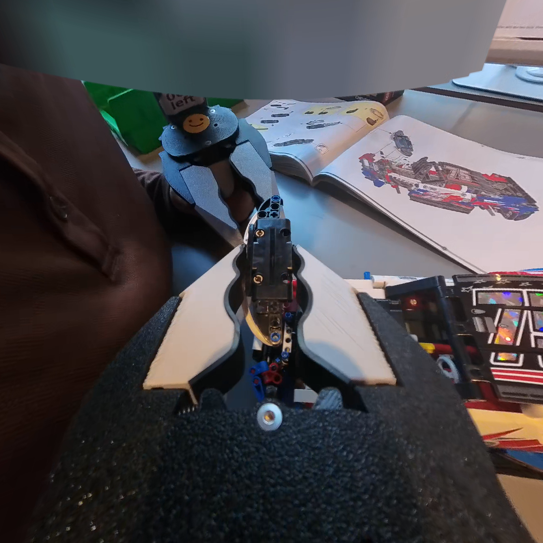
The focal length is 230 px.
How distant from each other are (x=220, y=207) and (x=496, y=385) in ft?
0.656

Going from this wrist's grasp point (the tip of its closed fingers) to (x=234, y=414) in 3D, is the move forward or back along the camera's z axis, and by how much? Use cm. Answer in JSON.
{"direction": "back", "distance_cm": 10.1}

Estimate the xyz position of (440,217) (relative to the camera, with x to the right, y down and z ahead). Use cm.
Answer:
(18.9, -6.1, 25.5)

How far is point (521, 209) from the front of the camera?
24.4 cm

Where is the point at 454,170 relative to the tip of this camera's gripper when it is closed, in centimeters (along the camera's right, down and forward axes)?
(23.4, -11.5, 13.7)

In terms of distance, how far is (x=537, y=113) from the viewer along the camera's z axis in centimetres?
32.6

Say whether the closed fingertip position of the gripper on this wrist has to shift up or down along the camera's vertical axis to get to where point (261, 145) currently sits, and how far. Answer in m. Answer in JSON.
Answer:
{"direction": "up", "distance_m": 0.100}

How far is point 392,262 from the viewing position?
0.239m

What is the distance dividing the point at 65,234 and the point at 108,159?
0.094 metres

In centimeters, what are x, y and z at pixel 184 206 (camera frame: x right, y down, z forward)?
(-10.9, -8.2, 28.6)

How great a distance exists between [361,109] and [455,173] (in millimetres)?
178

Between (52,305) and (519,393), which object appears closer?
(519,393)

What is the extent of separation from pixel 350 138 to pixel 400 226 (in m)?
0.170

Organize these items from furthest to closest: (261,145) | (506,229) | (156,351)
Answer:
(506,229), (261,145), (156,351)

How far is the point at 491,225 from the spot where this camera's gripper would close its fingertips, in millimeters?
250

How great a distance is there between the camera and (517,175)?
0.885 ft

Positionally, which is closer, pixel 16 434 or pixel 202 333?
pixel 202 333

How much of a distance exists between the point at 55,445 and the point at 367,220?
0.325m

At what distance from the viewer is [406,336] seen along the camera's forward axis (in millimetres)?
77

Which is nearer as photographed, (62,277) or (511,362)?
(511,362)

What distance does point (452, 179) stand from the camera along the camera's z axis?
0.282 m

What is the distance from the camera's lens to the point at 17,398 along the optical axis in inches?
4.64

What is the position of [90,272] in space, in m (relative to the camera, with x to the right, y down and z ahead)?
(-0.135, 0.001, 0.170)

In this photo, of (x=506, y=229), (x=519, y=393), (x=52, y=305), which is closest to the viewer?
(x=519, y=393)

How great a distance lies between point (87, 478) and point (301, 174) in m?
0.346

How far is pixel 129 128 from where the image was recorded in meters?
0.430

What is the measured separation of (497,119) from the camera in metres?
0.335
